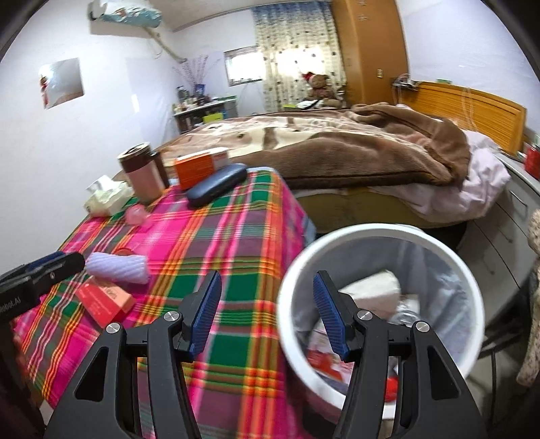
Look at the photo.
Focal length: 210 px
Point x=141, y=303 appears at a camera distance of 0.212 m.
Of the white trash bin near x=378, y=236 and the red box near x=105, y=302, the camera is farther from the white trash bin.
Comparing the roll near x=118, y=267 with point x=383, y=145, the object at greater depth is point x=383, y=145.
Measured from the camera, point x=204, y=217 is 0.346 m away.
